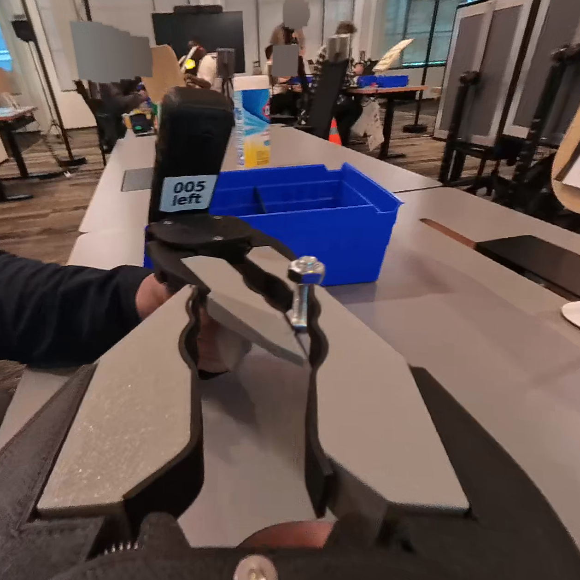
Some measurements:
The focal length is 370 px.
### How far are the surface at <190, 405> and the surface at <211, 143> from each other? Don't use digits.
Two hundred twelve millimetres

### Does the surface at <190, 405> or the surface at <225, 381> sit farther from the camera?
The surface at <225, 381>

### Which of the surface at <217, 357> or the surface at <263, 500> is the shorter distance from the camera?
The surface at <263, 500>

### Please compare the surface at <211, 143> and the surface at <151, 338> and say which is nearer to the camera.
The surface at <151, 338>

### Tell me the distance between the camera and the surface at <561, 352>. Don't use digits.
Three hundred sixty-nine millimetres

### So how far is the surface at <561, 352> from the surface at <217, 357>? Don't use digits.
Three hundred twenty-one millimetres

